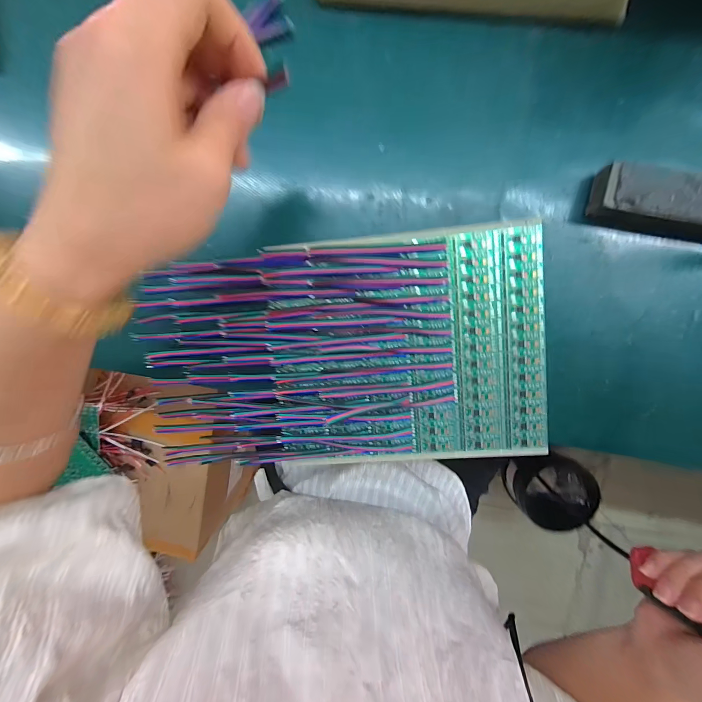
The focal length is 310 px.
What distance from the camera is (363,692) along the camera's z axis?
6.59 inches

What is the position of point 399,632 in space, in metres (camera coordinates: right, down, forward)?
(0.031, 0.181, 0.197)

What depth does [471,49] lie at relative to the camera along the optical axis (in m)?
0.20

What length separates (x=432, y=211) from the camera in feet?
0.70

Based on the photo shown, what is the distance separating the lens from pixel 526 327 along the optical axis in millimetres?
216

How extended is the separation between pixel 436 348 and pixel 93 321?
0.20 m

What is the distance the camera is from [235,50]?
12.5cm

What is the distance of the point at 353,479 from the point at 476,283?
268 millimetres

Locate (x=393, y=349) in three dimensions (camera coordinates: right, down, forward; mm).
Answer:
(31, -1, 226)

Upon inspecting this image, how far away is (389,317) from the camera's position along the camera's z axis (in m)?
0.22

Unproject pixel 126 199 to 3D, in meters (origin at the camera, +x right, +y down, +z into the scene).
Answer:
(-0.081, -0.055, 0.110)

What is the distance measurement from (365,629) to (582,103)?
37.9cm

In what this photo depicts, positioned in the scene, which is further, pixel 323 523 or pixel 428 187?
pixel 323 523

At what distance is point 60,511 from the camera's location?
179mm

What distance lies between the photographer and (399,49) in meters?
0.21

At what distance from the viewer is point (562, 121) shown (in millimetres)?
210

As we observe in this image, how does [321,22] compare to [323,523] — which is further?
[323,523]

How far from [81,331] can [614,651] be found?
0.42m

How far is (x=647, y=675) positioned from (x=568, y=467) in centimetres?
74.3

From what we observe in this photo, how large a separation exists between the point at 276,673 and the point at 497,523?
1.09m

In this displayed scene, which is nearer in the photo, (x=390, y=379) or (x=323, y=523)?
(x=390, y=379)
